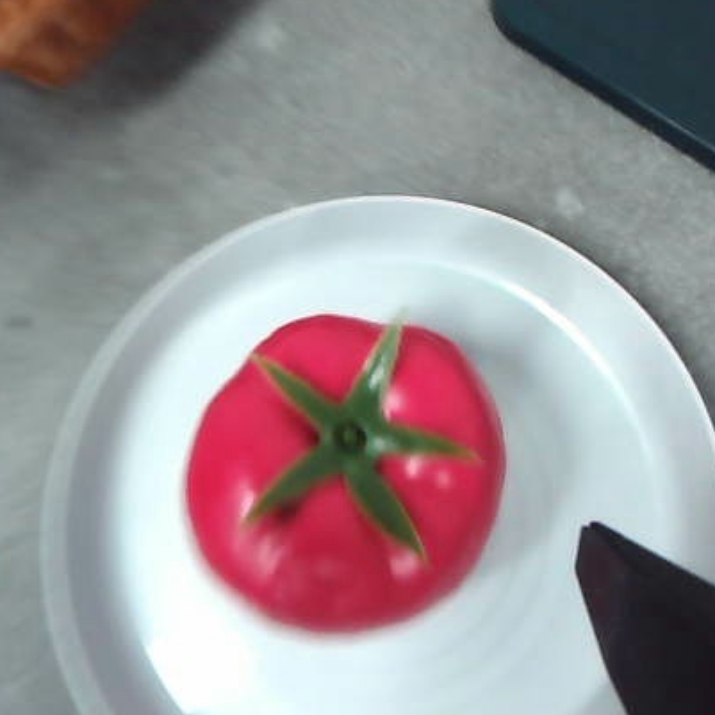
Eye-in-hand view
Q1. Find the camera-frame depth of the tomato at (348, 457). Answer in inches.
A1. 7.0 inches.

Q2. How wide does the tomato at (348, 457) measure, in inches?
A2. 2.8 inches.

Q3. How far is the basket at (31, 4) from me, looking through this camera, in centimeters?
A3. 24.8 centimeters.

